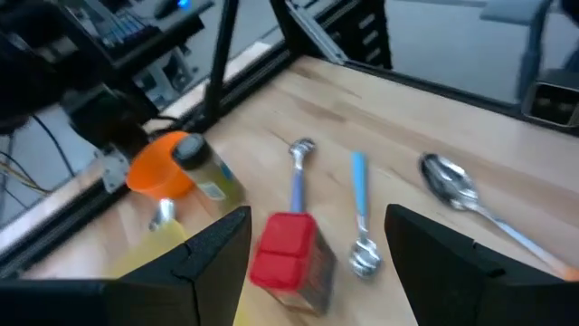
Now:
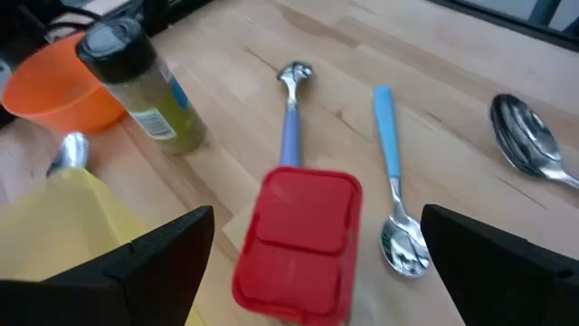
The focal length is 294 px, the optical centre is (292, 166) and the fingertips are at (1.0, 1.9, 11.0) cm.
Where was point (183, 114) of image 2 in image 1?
[229, 184]
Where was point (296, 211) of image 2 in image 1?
[281, 235]
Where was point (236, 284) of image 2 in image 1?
[251, 273]
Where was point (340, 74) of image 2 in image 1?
[333, 145]
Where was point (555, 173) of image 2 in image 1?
[471, 205]
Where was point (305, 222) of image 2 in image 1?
[285, 240]
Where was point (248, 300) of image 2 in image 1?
[256, 279]
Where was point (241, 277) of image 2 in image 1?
[254, 269]
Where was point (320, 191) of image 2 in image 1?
[294, 224]
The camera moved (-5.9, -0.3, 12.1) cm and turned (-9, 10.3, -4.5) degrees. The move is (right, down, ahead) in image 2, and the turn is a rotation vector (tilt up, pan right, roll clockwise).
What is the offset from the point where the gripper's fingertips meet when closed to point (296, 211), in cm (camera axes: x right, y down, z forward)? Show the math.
Match in image 1: (281, 235)
Lens distortion: small
With the camera's turn undone = (281, 235) rotated by (9, -10.3, 4.5) degrees = (224, 185)
Disparity in x = 224 - 296 = -72 px
Pixels from centre = 224 - 292 = -68 px
Depth = (focal length * move right - pixels from centre * move ahead) / disparity = (294 * (-5.9) - (-68) * 12.1) / (-72) = (-1734.6 - (-822.8)) / (-72) = -911.8 / (-72) = 12.7 cm
Right of the camera = (x - centre x) * depth / focal length = (296 - 292) * 12.7 / 294 = 0.2 cm
Down from the camera = (y - centre y) * depth / focal length = (211 - 166) * 12.7 / 294 = 1.9 cm
From the fingertips = (right, down, depth) - fingertips = (0.2, 1.9, 12.7) - (1.0, 1.9, 11.0) = (-0.8, 0.0, 1.7) cm
Between the fingers? no
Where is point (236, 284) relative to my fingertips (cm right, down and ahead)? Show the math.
Match in image 1: (251, 273)
Lens distortion: small
With the camera's turn undone = (251, 273) rotated by (9, -10.3, 4.5) degrees = (191, 221)
Disparity in y = 221 - 284 = -63 px
Pixels from centre = 221 - 166 = 55 px
Depth = (focal length * move down - pixels from centre * move ahead) / disparity = (294 * (-0.3) - 55 * 12.1) / (-63) = (-88.2 - 665.5) / (-63) = -753.7 / (-63) = 12.0 cm
Right of the camera = (x - centre x) * depth / focal length = (236 - 292) * 12.0 / 294 = -2.3 cm
Down from the camera = (y - centre y) * depth / focal length = (284 - 166) * 12.0 / 294 = 4.8 cm
From the fingertips = (right, down, depth) - fingertips = (-2.3, 4.8, 12.0) - (1.0, 1.9, 11.0) = (-3.3, 2.9, 1.0) cm
Between the fingers? no
